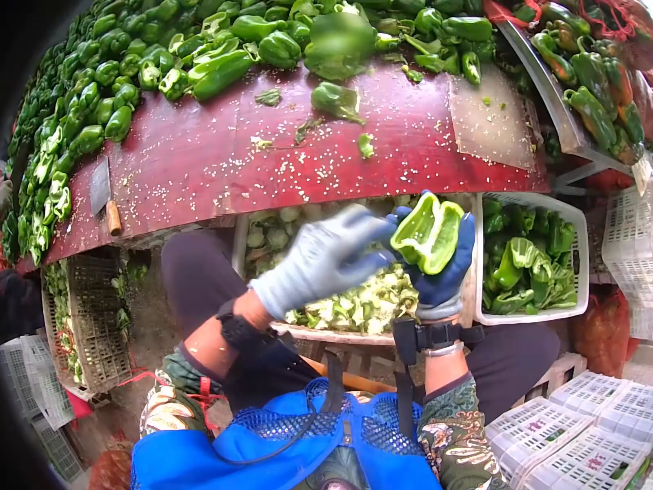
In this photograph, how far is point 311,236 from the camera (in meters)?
0.253

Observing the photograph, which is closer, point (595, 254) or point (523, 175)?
point (523, 175)

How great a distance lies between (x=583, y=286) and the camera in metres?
0.478

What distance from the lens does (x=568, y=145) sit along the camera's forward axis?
0.967 ft

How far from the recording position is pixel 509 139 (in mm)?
445

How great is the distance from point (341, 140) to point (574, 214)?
796mm

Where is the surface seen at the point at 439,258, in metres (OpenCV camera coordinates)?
(0.146, 0.017, 0.304)

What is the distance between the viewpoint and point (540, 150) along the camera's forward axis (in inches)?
32.79

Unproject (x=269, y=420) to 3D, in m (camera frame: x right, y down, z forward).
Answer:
(-0.083, 0.219, 0.258)

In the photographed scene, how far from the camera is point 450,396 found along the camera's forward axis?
0.818ft

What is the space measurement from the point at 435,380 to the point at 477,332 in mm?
89

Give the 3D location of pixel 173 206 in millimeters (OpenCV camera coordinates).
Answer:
(-298, -75, 416)

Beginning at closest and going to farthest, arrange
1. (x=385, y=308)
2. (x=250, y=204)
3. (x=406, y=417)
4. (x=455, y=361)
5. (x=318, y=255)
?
(x=318, y=255), (x=455, y=361), (x=406, y=417), (x=250, y=204), (x=385, y=308)

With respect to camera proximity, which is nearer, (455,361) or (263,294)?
(263,294)

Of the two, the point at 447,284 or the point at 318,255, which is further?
the point at 447,284

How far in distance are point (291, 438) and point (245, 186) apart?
387mm

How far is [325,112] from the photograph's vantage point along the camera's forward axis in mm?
432

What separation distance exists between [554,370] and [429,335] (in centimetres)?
89.5

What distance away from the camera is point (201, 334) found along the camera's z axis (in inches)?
9.57

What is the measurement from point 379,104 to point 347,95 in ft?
0.228

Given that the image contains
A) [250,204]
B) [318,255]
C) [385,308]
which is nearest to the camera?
[318,255]

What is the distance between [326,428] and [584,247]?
905 mm

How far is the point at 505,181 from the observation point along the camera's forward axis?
0.436 meters
